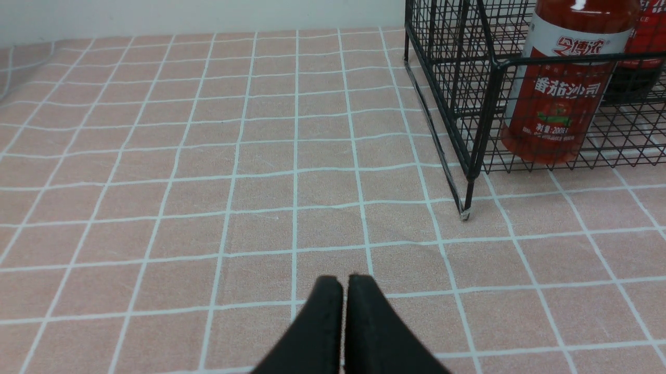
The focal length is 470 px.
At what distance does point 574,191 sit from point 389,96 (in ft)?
0.61

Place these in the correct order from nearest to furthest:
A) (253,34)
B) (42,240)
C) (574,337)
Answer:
(574,337) → (42,240) → (253,34)

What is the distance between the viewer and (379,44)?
535 millimetres

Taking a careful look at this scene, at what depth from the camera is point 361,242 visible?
31.4 cm

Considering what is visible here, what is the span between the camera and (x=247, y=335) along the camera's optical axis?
26.3 centimetres

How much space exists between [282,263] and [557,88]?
0.682 feet

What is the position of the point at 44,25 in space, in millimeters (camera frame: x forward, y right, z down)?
(544, -335, -194)

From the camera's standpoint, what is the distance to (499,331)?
0.861 ft

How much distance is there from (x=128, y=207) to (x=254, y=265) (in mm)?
112

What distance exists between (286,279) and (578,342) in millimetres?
168

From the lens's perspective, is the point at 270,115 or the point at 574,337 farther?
the point at 270,115

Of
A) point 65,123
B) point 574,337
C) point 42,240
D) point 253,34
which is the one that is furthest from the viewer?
point 253,34

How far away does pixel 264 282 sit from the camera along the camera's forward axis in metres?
0.29

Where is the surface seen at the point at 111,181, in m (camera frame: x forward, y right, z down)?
(0.364, -0.172, -0.009)

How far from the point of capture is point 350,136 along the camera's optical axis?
15.91 inches

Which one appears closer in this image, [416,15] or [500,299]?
[500,299]

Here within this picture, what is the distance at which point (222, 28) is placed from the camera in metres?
0.56

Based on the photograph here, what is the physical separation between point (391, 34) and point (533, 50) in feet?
0.91

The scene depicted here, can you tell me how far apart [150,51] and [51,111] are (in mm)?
137

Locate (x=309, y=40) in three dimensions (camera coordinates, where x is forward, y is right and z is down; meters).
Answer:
(0.547, -0.030, -0.178)

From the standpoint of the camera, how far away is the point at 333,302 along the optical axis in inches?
3.85

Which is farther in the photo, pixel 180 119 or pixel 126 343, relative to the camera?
pixel 180 119

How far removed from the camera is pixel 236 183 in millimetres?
360
